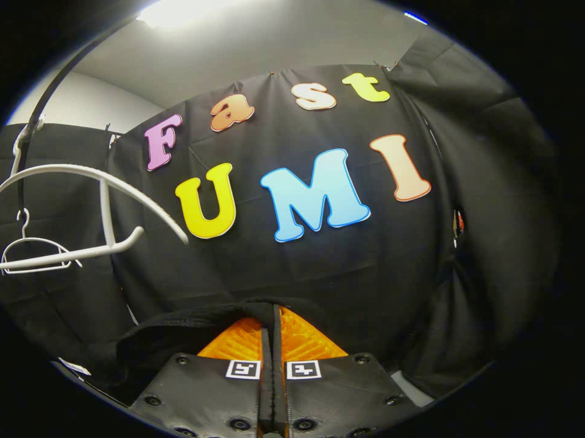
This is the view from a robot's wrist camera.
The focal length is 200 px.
So how far away from us is pixel (284, 204) in this picture in cm? -> I'd estimate 65.9 centimetres.
What depth does the camera see pixel (372, 194) at in cm? -> 61.8 centimetres from the camera.
How much further from the lens than pixel (341, 181) is pixel (192, 121) in cm? -> Pixel (192, 121) is 16.0 centimetres farther back.
Can you tell how far pixel (308, 162) is from the camera in cm? -> It's roughly 67.8 centimetres from the lens.
